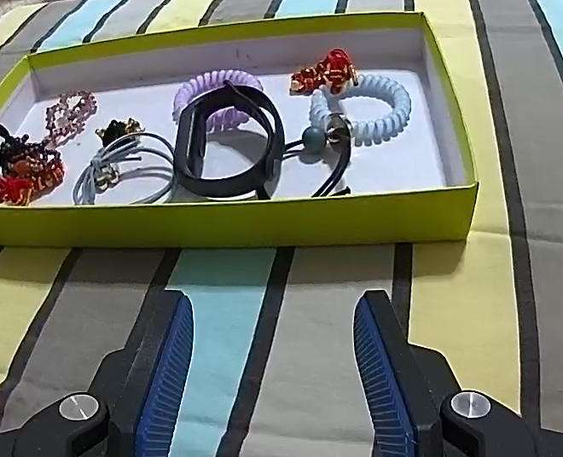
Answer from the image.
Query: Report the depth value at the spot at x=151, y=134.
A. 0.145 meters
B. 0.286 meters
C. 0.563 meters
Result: B. 0.286 meters
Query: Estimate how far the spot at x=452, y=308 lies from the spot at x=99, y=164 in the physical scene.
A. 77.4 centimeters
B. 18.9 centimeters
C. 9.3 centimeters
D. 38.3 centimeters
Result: B. 18.9 centimeters
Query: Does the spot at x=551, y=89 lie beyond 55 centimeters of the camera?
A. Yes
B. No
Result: B. No
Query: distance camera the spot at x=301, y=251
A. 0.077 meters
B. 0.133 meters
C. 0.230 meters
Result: C. 0.230 meters
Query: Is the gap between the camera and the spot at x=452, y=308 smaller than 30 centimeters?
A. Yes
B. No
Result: A. Yes
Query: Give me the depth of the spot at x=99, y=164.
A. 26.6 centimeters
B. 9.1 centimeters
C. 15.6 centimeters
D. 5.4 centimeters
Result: A. 26.6 centimeters
